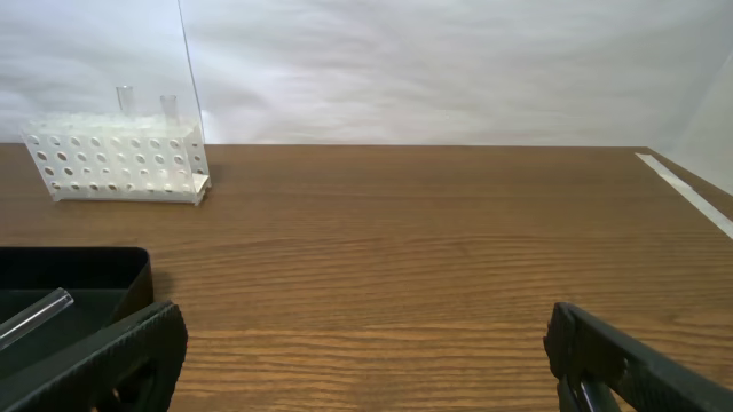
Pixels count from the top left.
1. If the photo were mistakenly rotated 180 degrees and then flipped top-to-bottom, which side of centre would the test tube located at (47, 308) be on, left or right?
right
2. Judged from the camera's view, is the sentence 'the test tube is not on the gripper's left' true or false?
false
